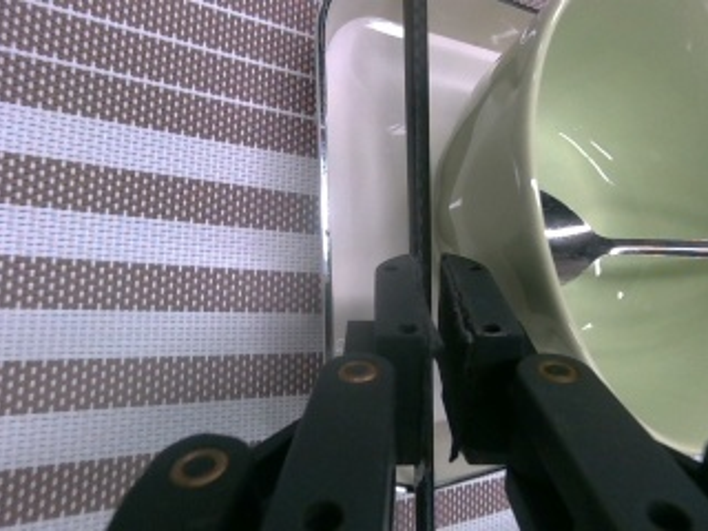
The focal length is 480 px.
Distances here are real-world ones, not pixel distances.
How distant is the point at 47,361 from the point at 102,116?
5.8 cm

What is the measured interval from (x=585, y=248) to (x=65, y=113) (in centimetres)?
14.2

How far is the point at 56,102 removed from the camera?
11.4 cm

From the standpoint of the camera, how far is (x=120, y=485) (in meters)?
0.114

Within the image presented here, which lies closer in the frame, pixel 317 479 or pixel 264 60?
pixel 317 479

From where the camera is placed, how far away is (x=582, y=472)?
0.170ft

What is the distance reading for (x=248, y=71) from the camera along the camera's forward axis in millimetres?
135

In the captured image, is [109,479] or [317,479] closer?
[317,479]

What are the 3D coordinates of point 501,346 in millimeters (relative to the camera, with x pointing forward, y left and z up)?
(75, -23, -13)

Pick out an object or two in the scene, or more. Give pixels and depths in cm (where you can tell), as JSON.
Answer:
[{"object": "thin black chopstick", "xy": [417, 133]}, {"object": "small white square plate", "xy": [363, 167], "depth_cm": 14.7}, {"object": "small green bowl", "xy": [675, 167], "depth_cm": 16.0}, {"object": "metal spoon", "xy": [686, 248], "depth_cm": 14.4}]

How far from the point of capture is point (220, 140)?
0.427 feet

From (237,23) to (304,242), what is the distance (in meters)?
0.063

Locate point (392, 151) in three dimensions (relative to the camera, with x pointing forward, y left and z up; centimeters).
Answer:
(15.2, -1.3, 3.6)

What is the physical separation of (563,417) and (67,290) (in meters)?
0.106

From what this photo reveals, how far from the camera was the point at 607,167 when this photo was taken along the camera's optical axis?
0.170 m

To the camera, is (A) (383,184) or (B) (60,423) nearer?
(B) (60,423)

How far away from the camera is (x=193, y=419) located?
0.122 m

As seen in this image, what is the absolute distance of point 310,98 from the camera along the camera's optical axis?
143mm
